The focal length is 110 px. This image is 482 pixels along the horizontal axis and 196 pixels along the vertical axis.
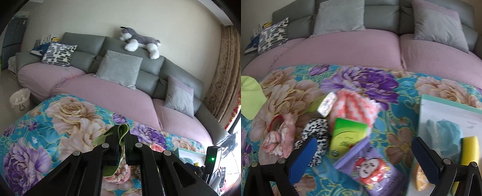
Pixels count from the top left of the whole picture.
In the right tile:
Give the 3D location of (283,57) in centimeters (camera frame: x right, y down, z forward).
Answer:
(-46.2, -24.4, 52.1)

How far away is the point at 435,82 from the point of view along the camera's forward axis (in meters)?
0.267

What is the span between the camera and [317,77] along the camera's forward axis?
0.315 meters

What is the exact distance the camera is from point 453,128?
13.2 centimetres

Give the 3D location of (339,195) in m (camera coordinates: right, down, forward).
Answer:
(-0.035, 0.146, 0.121)

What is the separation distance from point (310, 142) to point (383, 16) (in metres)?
0.867

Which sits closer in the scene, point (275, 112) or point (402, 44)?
point (275, 112)

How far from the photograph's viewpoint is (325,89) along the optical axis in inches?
10.91

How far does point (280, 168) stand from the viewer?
53 mm

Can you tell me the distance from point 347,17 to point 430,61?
22.78 inches

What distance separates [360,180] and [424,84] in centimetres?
26.0

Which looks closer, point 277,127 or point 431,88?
point 277,127

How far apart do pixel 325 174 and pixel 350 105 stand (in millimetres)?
124

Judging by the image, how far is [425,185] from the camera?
10.2cm

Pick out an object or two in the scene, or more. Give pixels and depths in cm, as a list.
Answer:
- tray (459, 105): 17.8 cm

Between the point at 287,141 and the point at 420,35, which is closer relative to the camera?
the point at 287,141

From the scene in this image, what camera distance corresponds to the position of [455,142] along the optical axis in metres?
0.108

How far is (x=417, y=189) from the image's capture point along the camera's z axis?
0.322 ft
